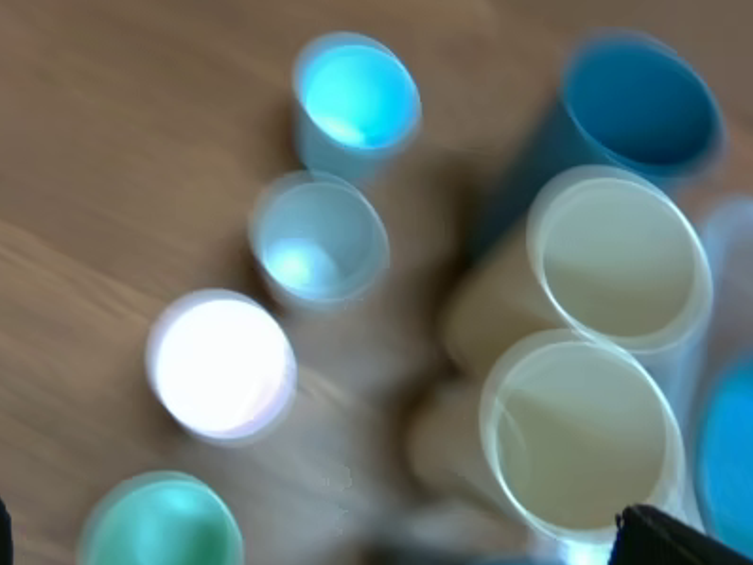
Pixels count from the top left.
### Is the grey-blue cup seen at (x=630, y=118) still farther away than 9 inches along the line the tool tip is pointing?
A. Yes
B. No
A

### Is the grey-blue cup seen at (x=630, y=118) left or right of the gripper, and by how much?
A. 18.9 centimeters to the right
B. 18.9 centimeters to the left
A

